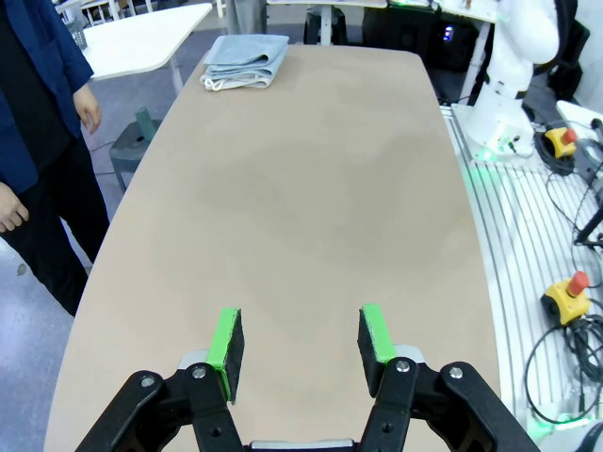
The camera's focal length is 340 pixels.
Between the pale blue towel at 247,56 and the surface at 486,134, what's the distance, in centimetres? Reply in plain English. About 62.7 cm apart.
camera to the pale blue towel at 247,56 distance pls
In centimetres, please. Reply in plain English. It's roughly 73.4 cm from the lens.
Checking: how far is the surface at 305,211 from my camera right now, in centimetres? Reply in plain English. I'd say 52.2 cm.
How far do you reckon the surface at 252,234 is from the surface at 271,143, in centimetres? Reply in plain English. 20.3 cm or so.
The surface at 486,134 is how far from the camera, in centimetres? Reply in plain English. Its depth is about 76.3 cm.
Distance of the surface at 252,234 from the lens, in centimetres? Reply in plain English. About 50.0 cm.
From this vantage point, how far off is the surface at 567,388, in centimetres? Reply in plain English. Its depth is about 45.0 cm.
